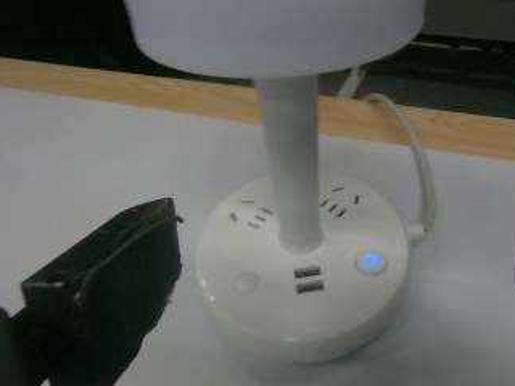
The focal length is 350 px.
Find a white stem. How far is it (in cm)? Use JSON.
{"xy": [287, 94], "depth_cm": 12.5}
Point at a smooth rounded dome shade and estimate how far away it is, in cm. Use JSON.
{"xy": [218, 37], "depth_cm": 8.2}
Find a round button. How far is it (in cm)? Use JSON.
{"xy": [370, 261], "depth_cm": 17.8}
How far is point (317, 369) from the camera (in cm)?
17.0
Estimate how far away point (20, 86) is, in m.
0.435
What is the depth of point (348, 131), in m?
0.350
